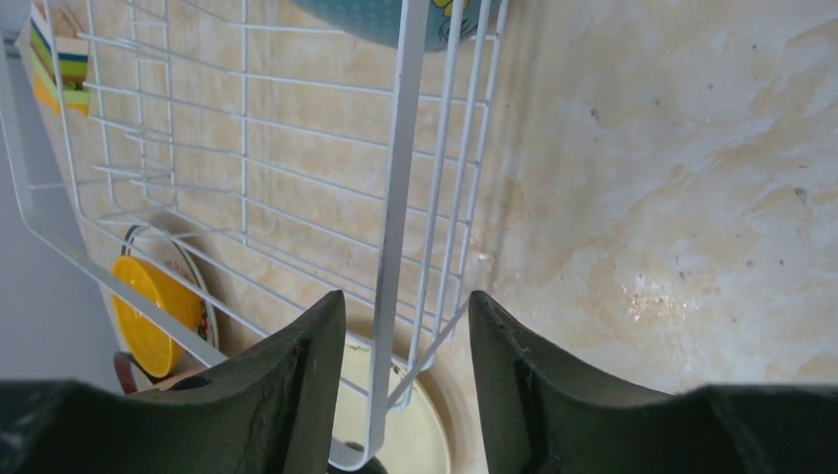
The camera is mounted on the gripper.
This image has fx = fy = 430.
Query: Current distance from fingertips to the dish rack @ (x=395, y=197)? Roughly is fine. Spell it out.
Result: Forty millimetres.
